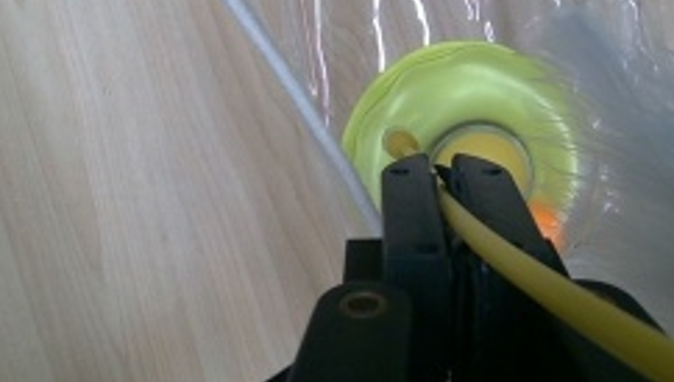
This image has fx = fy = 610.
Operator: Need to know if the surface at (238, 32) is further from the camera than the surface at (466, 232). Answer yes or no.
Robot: yes
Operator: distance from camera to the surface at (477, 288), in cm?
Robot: 7.9 cm
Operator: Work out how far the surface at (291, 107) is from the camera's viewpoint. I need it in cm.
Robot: 32.5 cm
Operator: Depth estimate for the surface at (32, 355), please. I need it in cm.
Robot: 33.9 cm
